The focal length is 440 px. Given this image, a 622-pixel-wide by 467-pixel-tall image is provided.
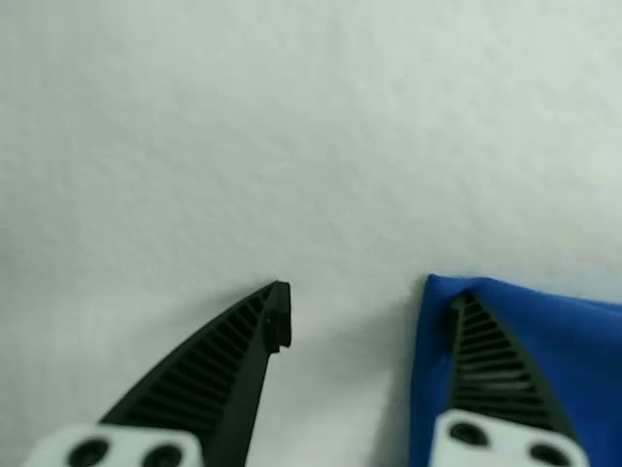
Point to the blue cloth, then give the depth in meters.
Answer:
(572,370), 0.129 meters

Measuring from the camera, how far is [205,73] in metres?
0.125

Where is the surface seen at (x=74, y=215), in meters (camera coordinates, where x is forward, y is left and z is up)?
(0.135, 0.072, 0.005)

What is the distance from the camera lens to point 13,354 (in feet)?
0.469

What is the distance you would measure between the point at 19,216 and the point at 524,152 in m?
0.152

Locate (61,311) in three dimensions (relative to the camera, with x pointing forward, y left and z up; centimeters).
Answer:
(14.1, 8.0, -2.5)

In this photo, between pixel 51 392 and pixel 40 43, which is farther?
pixel 51 392

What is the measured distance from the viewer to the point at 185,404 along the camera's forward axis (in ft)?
0.274

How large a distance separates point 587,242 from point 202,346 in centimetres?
11.8

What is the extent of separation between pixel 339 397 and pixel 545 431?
0.277 feet

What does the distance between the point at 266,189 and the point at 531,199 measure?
0.080 m

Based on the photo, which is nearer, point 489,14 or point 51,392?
point 489,14

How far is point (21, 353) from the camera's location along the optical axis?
0.468 ft

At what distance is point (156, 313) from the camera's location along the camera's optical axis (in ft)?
0.468

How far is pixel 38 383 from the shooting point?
0.145 metres

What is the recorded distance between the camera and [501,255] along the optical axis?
138 mm

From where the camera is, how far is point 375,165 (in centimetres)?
13.1
